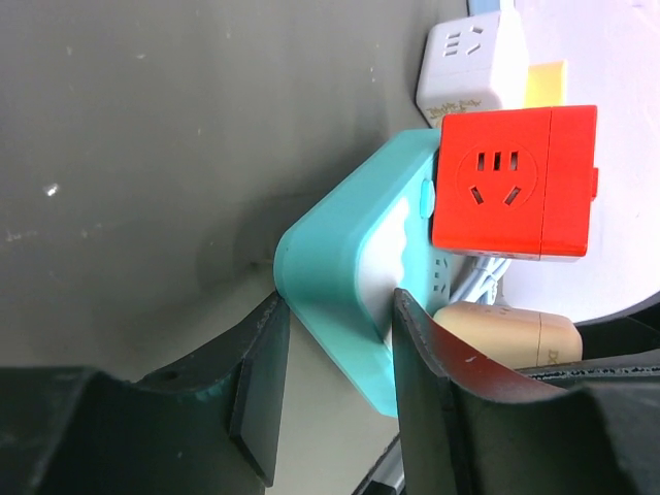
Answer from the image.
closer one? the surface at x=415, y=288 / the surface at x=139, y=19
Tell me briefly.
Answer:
That would be the surface at x=139, y=19.
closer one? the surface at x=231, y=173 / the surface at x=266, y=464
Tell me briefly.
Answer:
That would be the surface at x=266, y=464.
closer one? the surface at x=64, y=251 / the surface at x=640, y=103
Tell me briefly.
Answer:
That would be the surface at x=64, y=251.
